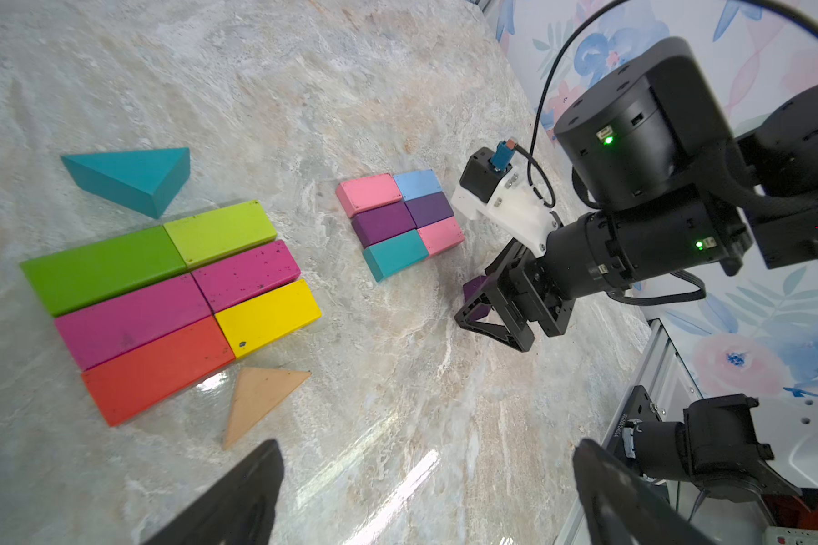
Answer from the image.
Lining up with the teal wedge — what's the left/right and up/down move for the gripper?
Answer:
It needs 174 mm left and 56 mm up.
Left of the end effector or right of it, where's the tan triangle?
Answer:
The answer is left.
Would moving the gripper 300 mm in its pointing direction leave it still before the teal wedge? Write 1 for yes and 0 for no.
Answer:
0
